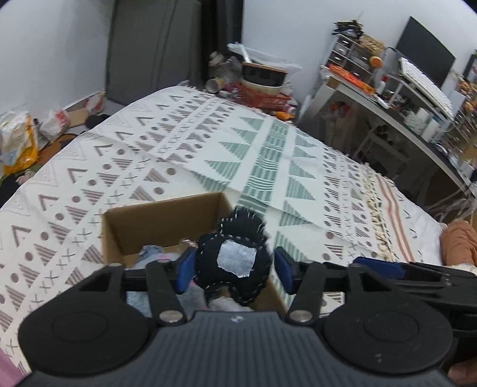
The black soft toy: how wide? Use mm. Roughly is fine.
49 millimetres
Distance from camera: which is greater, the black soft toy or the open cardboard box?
The open cardboard box
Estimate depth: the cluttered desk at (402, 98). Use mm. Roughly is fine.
713 millimetres
